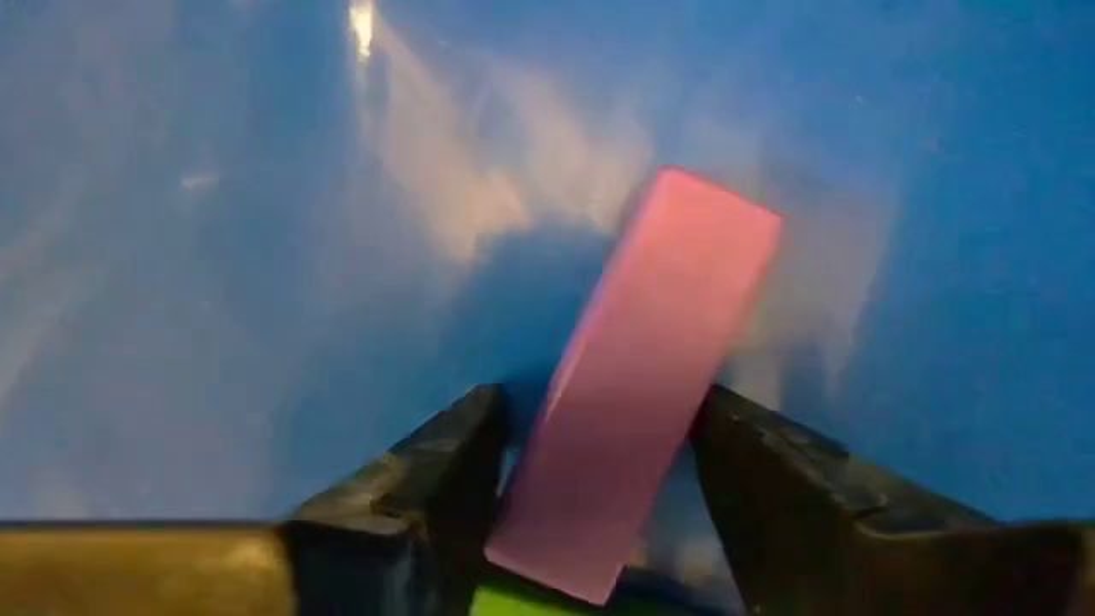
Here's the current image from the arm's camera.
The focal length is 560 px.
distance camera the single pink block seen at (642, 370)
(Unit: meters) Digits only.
0.097
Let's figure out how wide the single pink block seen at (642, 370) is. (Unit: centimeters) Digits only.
2.5
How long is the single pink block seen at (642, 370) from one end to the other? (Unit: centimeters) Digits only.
7.6
